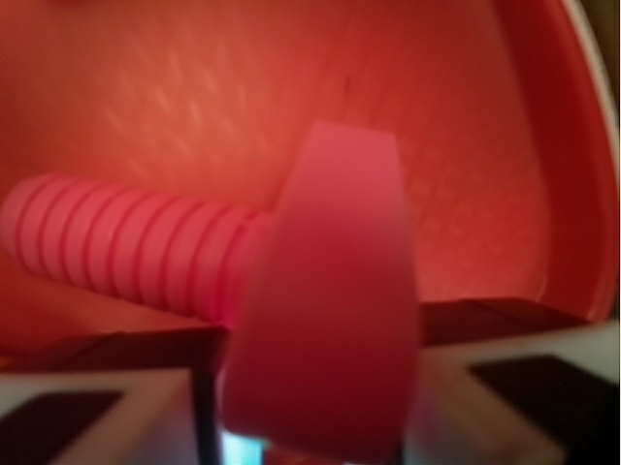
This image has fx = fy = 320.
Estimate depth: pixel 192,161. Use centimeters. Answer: Estimated at 9 cm.
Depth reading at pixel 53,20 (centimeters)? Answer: It's 8 cm away.
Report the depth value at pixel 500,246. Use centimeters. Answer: About 10 cm from the camera.
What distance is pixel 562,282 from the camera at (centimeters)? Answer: 9 cm from the camera.
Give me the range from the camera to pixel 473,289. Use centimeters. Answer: About 10 cm from the camera.
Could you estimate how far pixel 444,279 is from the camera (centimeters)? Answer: About 10 cm.
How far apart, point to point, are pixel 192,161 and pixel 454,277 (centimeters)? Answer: They're about 9 cm apart.
